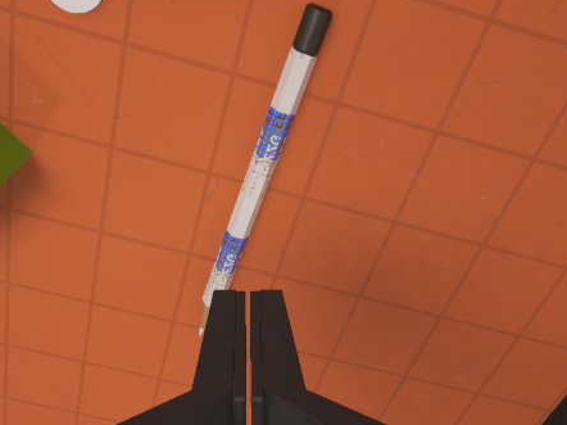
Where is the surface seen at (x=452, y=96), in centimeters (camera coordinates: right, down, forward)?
(5.6, -3.8, 17.6)

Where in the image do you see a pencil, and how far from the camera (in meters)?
(268,147), 0.174 meters

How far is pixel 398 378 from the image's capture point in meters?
0.234

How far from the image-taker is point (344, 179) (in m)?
0.189

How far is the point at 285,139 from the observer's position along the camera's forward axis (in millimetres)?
176

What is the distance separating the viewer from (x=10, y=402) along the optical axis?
239 millimetres

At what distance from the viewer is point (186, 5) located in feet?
0.530

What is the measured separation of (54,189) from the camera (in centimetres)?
18.8

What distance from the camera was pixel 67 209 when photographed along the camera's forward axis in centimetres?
19.2

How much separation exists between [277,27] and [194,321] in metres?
0.125

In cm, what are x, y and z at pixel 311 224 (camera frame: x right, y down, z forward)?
(1.1, 0.5, 19.7)

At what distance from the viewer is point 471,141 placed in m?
0.184

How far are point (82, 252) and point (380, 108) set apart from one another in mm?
129
